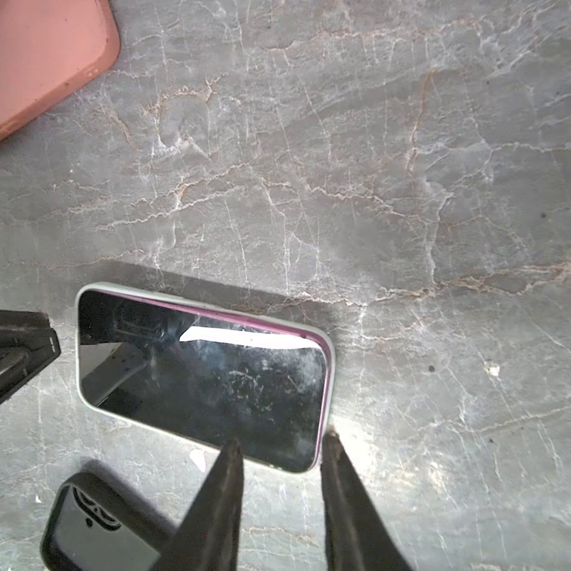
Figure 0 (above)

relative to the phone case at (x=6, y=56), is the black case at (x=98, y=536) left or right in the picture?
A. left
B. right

B.

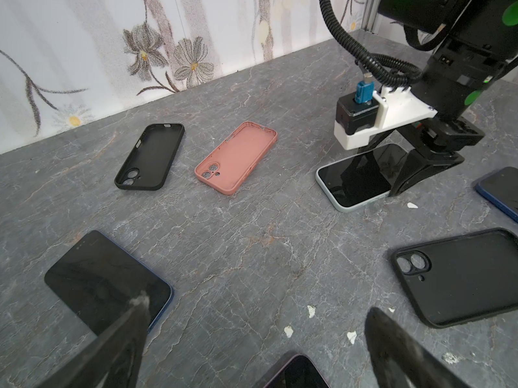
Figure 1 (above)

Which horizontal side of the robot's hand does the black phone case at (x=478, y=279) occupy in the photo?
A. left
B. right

B.

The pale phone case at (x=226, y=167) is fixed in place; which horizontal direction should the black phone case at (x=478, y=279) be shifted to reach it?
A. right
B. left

B.

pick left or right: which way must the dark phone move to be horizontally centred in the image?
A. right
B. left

A.

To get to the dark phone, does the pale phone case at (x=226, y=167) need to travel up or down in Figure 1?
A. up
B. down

B.

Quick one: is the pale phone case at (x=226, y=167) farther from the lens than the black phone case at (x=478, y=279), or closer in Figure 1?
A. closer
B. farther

B.

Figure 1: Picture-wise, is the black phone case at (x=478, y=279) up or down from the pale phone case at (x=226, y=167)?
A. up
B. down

B.

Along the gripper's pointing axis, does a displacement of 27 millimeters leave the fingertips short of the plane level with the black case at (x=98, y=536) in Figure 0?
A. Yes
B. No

A.

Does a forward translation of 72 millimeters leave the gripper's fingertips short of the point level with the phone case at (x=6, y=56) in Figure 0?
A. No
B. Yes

B.

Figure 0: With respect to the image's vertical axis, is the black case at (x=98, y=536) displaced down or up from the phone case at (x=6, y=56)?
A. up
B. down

B.

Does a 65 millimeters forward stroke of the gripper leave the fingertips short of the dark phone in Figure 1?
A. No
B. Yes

B.

